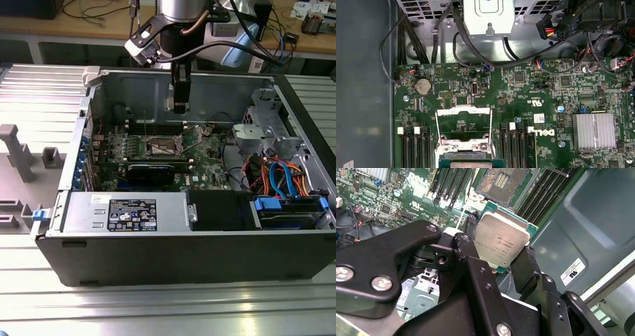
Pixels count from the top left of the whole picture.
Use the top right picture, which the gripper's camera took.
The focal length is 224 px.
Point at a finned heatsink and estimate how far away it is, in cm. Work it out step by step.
Pixel: (593, 130)
Endpoints: (593, 113), (595, 149)
Span in the image = √((595 − 593)² + (149 − 113)²) = 36 px
Actual span ≈ 4.3 cm
Depth = focal length × actual span / span in the image = 224 × 4.3 / 36 = 26.8 cm
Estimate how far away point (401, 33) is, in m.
0.311
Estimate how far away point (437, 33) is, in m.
0.308
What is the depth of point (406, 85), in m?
0.293
